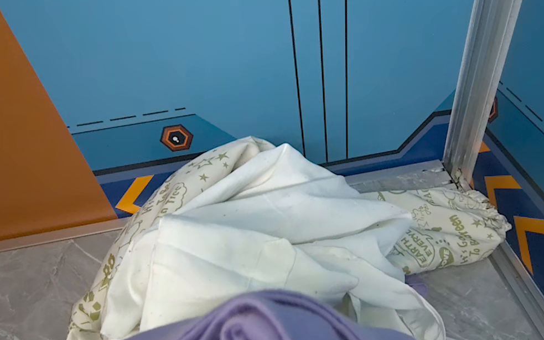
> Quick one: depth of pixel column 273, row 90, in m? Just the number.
0.54
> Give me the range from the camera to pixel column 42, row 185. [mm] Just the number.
606
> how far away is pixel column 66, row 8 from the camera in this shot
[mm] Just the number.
453
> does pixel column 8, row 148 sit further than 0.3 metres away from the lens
yes
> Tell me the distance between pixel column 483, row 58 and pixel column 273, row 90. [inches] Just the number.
12
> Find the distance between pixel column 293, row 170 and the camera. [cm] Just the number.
34
